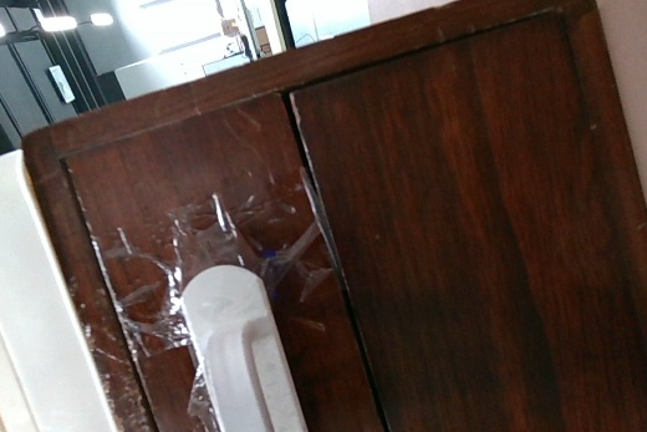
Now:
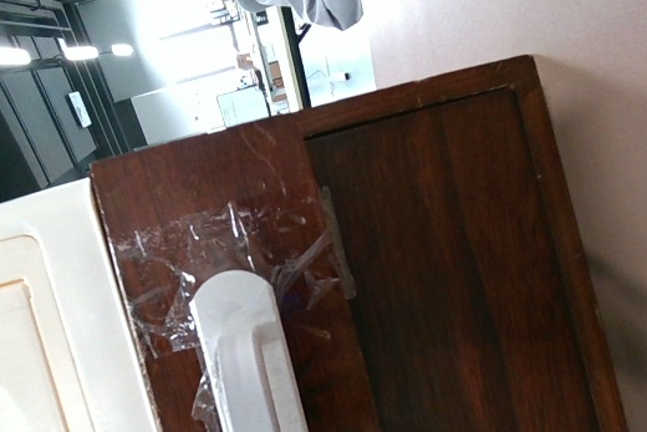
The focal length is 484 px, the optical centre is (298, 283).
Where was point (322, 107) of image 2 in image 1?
[316, 46]
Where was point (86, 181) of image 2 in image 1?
[17, 154]
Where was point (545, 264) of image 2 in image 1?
[601, 238]
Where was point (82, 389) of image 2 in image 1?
[32, 414]
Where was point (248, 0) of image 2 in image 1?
out of view
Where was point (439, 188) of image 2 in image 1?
[469, 146]
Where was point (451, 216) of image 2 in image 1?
[483, 181]
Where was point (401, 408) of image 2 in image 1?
[425, 422]
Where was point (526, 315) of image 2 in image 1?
[578, 302]
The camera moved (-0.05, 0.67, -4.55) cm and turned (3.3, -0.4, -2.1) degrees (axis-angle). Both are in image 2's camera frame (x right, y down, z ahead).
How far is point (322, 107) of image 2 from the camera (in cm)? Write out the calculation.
In image 1: (316, 46)
Lens distortion: small
Corrected for the turn = (316, 46) rotated by (-3.3, 0.4, 2.1) degrees = (327, 80)
Shift in y = 80 − 107 = -27 px
Pixels from centre = 80 − 283 = -203 px
Depth = (focal length × move down − pixels from centre × move ahead) ÷ shift = (484 × 0.67 − (-203) × (-4.55)) ÷ (-27) = (324.28 − 923.65) ÷ (-27) = -599.37 ÷ (-27) = 22.2 cm
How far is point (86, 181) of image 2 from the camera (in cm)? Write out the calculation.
In image 1: (17, 154)
Lens distortion: small
Corrected for the turn = (17, 154) rotated by (-3.3, 0.4, 2.1) degrees = (30, 174)
Shift in x = 30 − 86 = -56 px
Pixels from centre = 30 − 298 = -268 px
Depth = (focal length × move right − pixels from centre × move ahead) ÷ shift = (484 × (-0.05) − (-268) × (-4.55)) ÷ (-56) = (-24.2 − 1219.4) ÷ (-56) = -1243.6 ÷ (-56) = 22.2 cm
